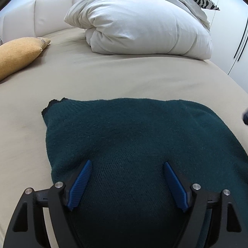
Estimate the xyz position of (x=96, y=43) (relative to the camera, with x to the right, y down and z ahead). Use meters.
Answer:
(-0.087, -0.258, 0.298)

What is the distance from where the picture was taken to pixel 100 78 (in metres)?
0.213

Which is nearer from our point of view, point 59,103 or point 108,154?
point 108,154

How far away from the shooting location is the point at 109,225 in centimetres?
7.1

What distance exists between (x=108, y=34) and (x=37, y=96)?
0.247 metres

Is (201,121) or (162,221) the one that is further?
(201,121)

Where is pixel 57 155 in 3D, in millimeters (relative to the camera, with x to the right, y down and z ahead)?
(-71, 32, 106)

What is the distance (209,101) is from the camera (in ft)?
0.740

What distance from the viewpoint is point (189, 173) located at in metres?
0.104

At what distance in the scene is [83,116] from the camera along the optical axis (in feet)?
0.434

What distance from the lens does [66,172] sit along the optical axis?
96mm

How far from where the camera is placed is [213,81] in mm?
324

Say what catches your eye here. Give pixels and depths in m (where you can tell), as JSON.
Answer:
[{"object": "white folded duvet", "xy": [146, 28]}, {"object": "mustard cushion", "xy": [6, 61]}, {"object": "dark teal knit garment", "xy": [136, 137], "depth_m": 0.124}, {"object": "beige bed", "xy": [107, 76], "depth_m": 0.219}]

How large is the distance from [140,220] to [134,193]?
26 millimetres

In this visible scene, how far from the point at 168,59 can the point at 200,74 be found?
131 millimetres

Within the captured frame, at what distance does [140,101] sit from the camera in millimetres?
162

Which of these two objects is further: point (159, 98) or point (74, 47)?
point (74, 47)

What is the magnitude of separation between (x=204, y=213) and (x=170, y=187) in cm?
4.6
